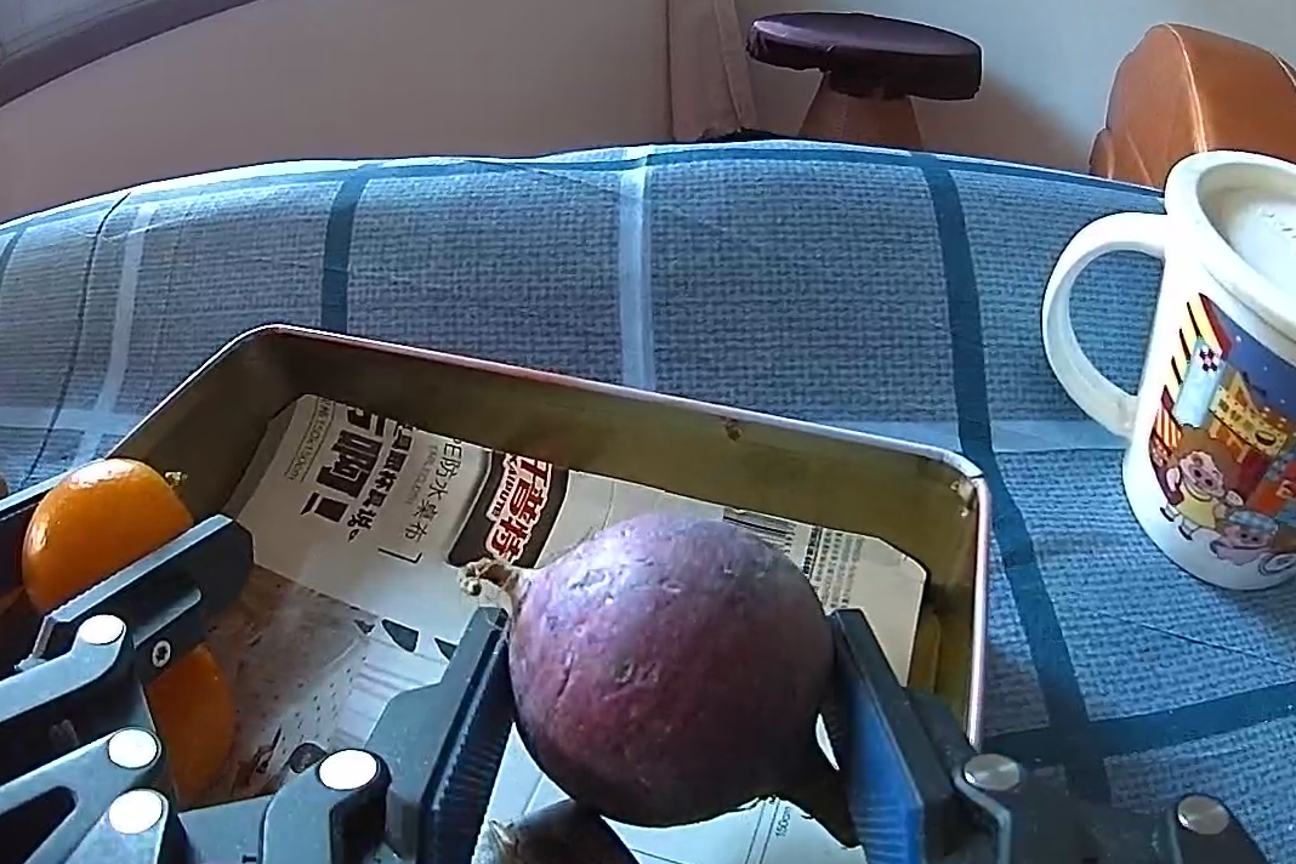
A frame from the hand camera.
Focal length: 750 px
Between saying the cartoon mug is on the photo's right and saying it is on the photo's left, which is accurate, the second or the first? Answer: The first.
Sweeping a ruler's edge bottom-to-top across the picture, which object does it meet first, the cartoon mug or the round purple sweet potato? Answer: The round purple sweet potato.
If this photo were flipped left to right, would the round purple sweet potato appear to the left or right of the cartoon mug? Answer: Right.
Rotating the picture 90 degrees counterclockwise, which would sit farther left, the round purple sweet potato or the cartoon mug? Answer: The cartoon mug.
